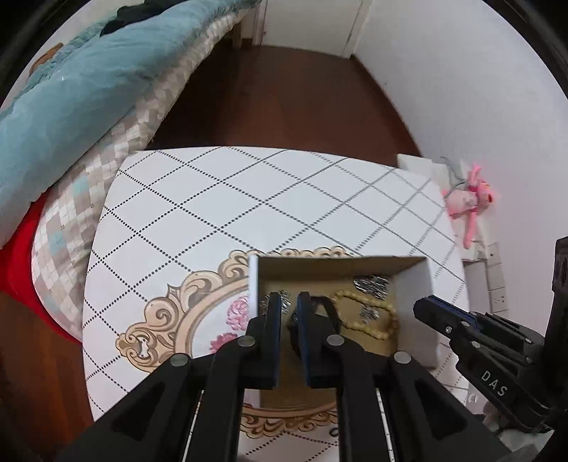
The depth at the spot at pixel (111, 223) is 21.5 cm.
From the viewpoint of this photo, the checkered quilt at (117, 149) is 25.6 cm away.
The spot at pixel (291, 333) is at a depth of 20.2 cm.
The spot at pixel (160, 346) sits 18.0 cm from the camera.
From where the picture was taken, the spot at pixel (265, 232) is about 24.5 cm away.
From the look of it, the spot at pixel (426, 97) is 78.7 cm from the camera.
The range from the camera to the spot at pixel (349, 69) is 139.6 cm.
The spot at pixel (317, 82) lies at roughly 117.5 cm from the camera.
